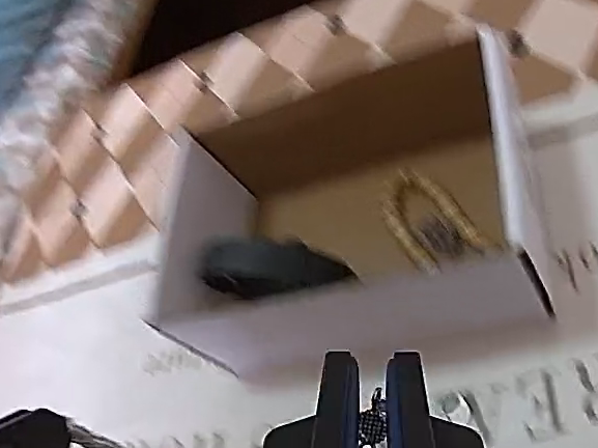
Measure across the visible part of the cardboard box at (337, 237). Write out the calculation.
True size ~ 13.5 cm
Edge pixels: (308, 95), (360, 348)
Size in the image = sqrt((360 - 308)**2 + (348 - 95)**2) = 258 px
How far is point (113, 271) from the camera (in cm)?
43.3
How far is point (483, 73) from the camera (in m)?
0.31
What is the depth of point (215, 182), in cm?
36.7
